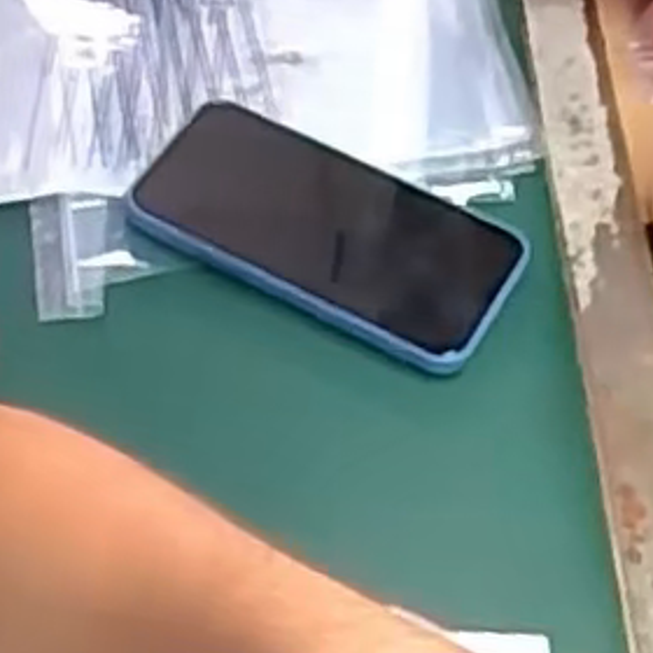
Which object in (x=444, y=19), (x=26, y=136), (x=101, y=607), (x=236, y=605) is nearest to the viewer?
(x=236, y=605)

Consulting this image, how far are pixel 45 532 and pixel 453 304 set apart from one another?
26.1 centimetres

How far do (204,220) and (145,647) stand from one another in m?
0.30

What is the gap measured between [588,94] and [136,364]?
0.861 feet

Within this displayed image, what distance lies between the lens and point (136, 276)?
0.61m

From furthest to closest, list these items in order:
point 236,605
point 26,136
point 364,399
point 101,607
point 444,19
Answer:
point 444,19
point 26,136
point 364,399
point 101,607
point 236,605

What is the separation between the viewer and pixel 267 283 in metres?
0.61

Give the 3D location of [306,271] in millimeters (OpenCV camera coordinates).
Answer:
(-9, -23, 609)

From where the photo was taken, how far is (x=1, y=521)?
1.292 ft

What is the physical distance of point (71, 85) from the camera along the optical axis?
0.67 metres

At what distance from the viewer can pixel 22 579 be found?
38.8 cm

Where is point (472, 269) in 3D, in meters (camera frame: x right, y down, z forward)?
(0.060, -0.024, 0.613)

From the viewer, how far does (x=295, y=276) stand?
61.0 cm

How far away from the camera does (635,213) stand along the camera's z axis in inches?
25.93

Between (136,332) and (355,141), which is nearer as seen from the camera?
(136,332)

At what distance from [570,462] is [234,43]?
0.877 feet

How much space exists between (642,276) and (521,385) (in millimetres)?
83

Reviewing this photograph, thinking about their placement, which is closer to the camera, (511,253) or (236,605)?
(236,605)

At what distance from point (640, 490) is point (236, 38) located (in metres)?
0.29

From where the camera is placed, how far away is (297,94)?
2.268 ft

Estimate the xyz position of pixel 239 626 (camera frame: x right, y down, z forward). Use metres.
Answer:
(-0.019, 0.064, 0.312)

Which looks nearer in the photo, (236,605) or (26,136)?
(236,605)

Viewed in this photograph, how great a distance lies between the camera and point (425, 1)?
2.399 ft
